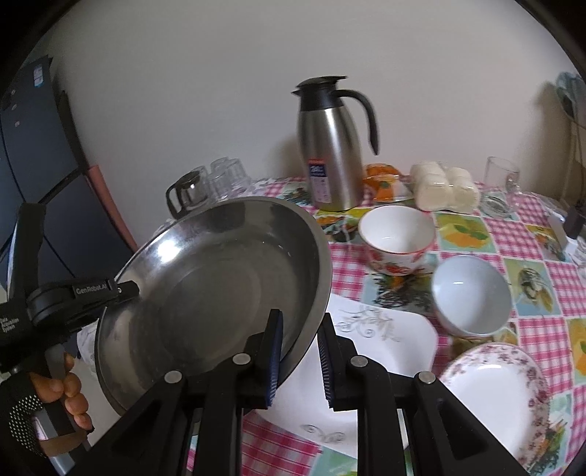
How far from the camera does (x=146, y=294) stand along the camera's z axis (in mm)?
203

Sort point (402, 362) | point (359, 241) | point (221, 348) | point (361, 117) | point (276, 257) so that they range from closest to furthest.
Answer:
point (221, 348) < point (276, 257) < point (402, 362) < point (359, 241) < point (361, 117)

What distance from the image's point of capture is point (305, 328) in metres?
0.106

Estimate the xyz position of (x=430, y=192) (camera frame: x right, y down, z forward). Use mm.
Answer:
(256, -125, 363)

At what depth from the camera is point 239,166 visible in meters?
0.613

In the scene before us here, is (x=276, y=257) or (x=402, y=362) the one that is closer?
(x=276, y=257)

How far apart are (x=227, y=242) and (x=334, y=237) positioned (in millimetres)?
228

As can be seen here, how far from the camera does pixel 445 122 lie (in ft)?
1.327

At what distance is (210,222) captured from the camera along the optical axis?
223mm

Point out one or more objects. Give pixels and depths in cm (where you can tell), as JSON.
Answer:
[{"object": "steel thermos jug", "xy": [329, 147], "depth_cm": 37.8}, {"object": "glass mug", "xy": [501, 179]}, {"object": "pale bowl", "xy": [472, 293], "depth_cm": 22.8}, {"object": "white square plate", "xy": [384, 337], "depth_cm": 23.6}, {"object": "strawberry bowl", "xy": [397, 238], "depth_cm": 34.1}, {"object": "floral plate", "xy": [494, 395]}]

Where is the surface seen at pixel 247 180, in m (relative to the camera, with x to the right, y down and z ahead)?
(-0.151, -0.234, 0.643)

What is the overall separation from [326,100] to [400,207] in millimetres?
234

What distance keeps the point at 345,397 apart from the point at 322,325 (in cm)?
4.4

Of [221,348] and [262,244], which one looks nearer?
[221,348]

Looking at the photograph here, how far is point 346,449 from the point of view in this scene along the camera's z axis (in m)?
0.144

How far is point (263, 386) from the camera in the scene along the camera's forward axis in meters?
0.066

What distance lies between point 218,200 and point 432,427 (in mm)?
628

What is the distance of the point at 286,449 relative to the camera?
16.9cm
